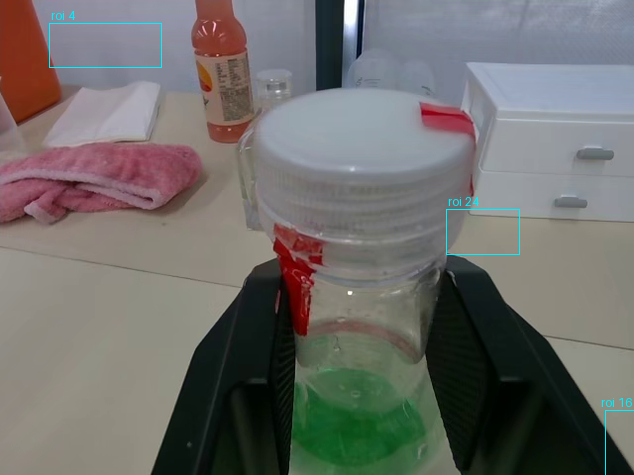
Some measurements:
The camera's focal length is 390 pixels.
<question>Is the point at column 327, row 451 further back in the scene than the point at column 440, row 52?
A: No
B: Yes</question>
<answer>A</answer>
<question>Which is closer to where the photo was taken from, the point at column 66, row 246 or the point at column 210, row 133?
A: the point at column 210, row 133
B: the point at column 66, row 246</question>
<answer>B</answer>
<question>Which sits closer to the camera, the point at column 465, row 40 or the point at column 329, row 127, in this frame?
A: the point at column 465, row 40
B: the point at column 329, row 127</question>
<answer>B</answer>
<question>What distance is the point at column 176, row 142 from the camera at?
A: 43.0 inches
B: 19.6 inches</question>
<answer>B</answer>
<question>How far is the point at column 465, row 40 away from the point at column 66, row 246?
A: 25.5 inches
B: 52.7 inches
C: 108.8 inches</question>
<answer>A</answer>
